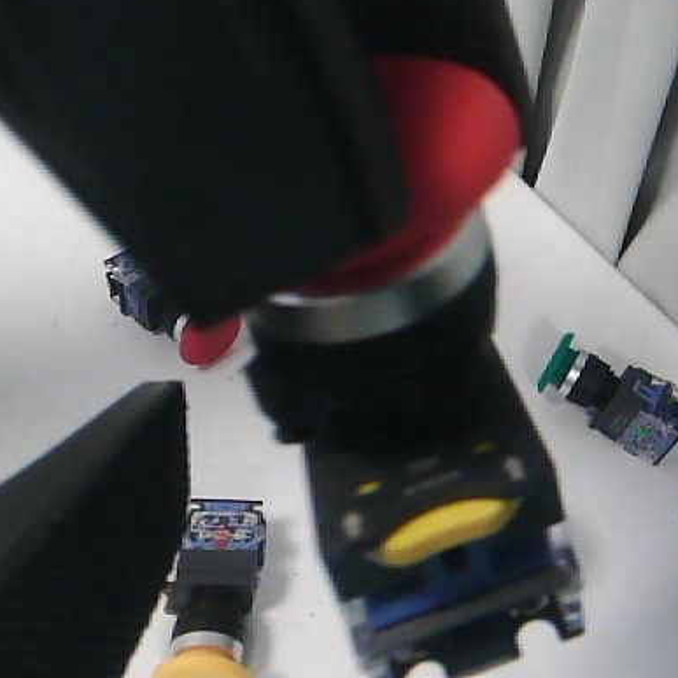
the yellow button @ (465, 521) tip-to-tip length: 2.2 cm
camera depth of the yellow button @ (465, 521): 12.4 cm
